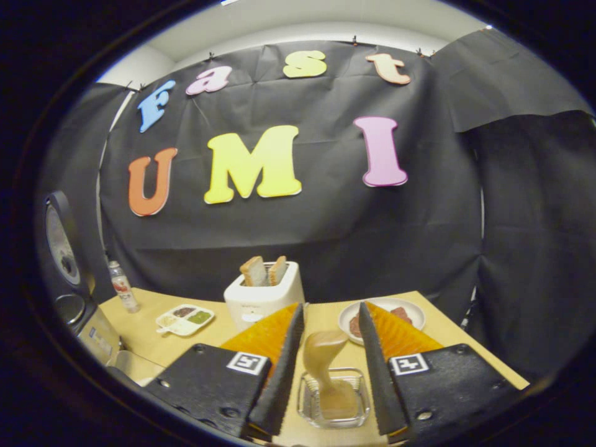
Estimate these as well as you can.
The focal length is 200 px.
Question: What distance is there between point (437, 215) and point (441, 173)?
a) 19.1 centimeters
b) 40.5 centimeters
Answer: a

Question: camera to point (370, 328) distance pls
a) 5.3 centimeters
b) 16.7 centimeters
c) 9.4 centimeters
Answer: c

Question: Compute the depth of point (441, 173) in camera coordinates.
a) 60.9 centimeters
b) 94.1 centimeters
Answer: a

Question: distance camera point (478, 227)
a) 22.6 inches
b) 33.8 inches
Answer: a

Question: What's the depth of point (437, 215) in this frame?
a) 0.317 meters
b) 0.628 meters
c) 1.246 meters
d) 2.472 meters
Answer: b

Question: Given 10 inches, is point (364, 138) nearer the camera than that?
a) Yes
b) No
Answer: b

